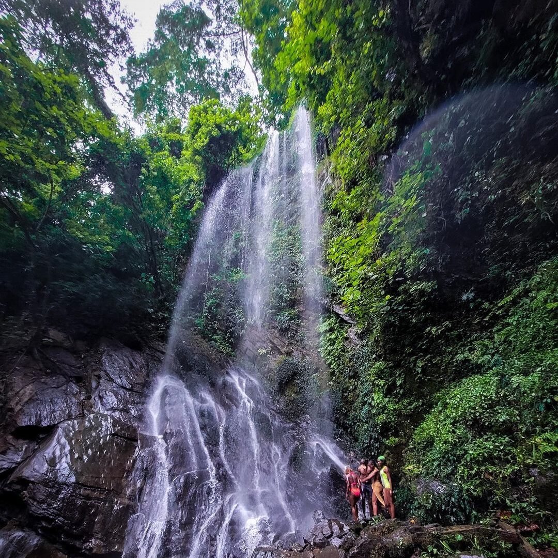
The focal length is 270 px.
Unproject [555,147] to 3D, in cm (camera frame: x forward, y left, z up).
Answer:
(423, -429, 204)

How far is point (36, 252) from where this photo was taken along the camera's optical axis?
8094 mm

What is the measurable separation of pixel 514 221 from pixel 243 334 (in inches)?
380

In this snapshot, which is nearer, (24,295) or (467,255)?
(467,255)

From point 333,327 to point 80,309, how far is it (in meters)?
8.64

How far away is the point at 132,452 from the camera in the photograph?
22.2 ft

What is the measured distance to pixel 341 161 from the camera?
27.6 ft

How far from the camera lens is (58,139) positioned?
7.61 metres

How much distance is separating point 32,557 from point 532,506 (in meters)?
7.65

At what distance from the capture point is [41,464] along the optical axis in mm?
5562

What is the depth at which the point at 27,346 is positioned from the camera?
758cm

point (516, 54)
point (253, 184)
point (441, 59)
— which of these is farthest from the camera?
point (253, 184)

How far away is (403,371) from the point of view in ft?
19.8

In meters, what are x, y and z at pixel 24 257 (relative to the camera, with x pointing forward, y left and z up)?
(8.35, 7.82, 0.66)

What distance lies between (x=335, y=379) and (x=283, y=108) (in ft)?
40.7

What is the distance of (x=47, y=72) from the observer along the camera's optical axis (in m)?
6.48

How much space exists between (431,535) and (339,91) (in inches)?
381

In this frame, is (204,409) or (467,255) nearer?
(467,255)

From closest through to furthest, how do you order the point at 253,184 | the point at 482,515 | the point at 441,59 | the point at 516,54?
the point at 482,515
the point at 516,54
the point at 441,59
the point at 253,184

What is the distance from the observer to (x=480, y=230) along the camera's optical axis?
517 centimetres

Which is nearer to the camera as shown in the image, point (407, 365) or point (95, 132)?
point (407, 365)

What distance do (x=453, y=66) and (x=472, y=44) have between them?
0.40 metres

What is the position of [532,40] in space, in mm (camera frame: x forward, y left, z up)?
(4398, -4100, 3858)
